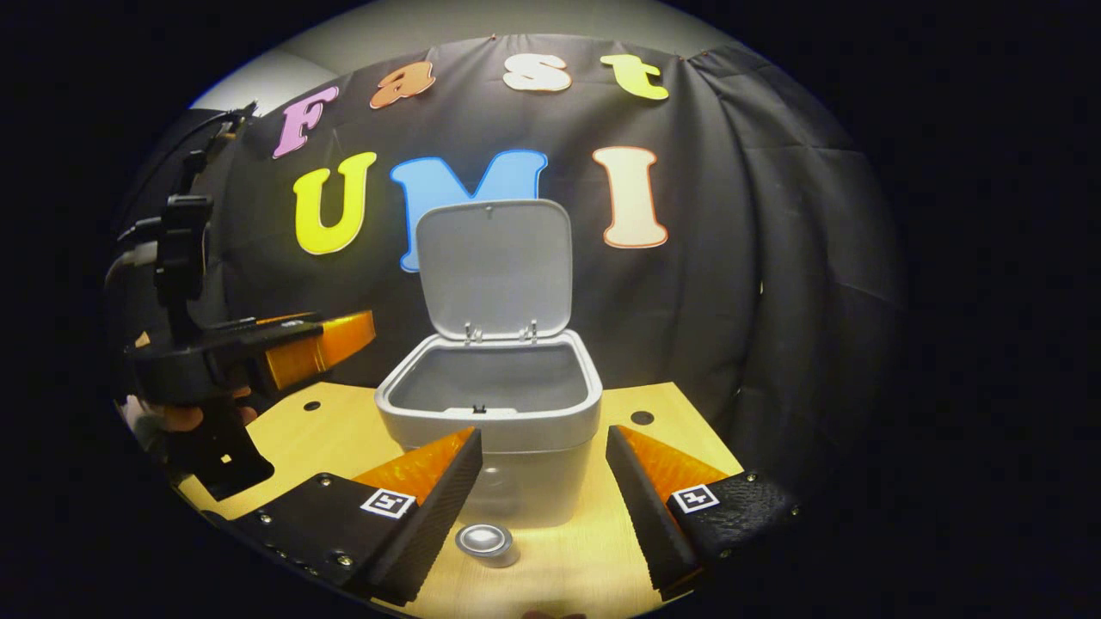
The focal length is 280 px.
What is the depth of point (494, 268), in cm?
32.9
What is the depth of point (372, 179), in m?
0.469
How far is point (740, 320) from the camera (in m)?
0.633
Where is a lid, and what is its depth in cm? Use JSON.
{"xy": [495, 246], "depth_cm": 31.7}
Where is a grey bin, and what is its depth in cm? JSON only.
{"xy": [502, 364], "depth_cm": 36.6}
